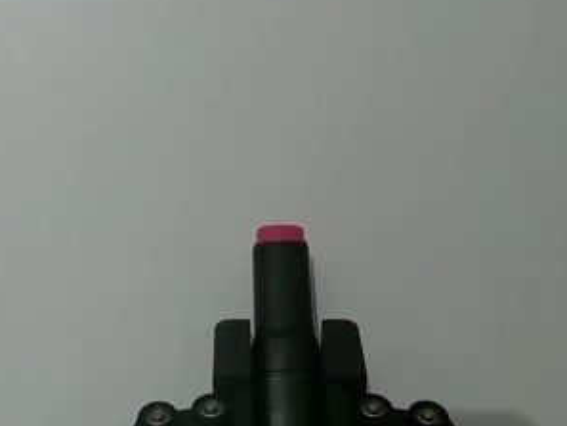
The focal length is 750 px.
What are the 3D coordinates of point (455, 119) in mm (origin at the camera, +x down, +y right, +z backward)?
(-26, 47, -210)

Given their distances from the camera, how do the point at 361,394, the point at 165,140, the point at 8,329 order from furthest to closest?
the point at 165,140 → the point at 8,329 → the point at 361,394

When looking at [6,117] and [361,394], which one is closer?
[361,394]

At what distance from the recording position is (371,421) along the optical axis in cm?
14.6

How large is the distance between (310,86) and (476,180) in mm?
53

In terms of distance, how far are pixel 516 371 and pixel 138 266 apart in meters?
0.09

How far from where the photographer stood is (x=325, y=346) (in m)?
0.16

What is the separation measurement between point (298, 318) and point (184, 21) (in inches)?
4.25

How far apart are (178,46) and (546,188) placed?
111 millimetres

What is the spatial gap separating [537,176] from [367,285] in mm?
57

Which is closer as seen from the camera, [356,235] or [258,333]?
[258,333]

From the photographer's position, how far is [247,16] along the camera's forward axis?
22.7 cm

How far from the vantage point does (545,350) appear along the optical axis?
180 millimetres

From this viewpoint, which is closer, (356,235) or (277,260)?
(277,260)

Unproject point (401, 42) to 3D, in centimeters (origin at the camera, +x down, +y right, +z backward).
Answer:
(-5.1, 3.5, -22.3)

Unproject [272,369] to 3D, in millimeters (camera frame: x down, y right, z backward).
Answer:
(32, -3, -155)

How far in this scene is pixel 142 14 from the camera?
0.744 ft

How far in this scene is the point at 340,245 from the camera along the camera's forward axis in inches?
7.49

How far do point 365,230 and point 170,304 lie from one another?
0.05m

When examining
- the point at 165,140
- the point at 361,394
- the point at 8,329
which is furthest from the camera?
the point at 165,140

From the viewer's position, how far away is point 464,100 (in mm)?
214

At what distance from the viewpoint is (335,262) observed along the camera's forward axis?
18.8 centimetres

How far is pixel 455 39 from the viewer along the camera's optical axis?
0.738ft
